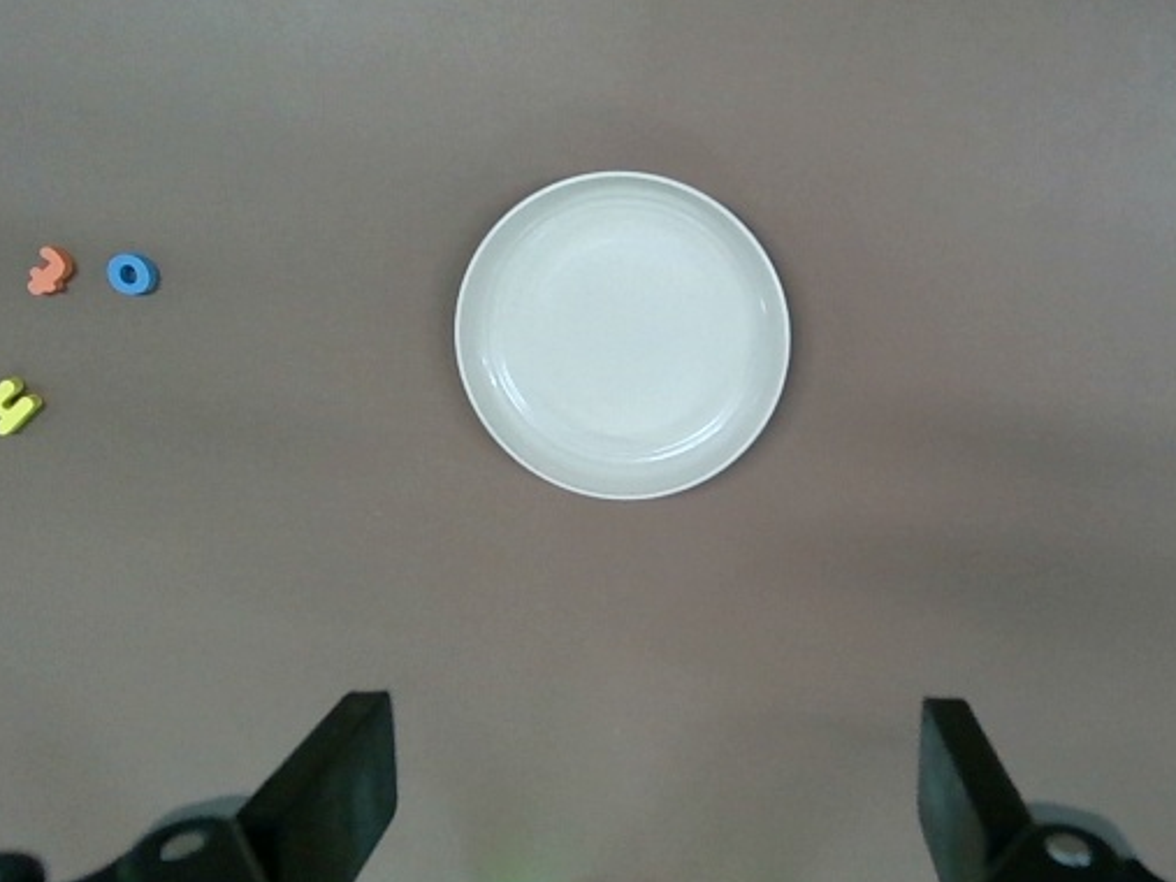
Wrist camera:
To pick up the plate @ (622, 328), how wide is it across?
1) 10.2 cm
2) 19.9 cm
2
Where along the depth axis is the plate @ (622, 328), counting from the camera?
1) 55.2 cm
2) 117.4 cm
3) 12.2 cm
4) 26.0 cm
1
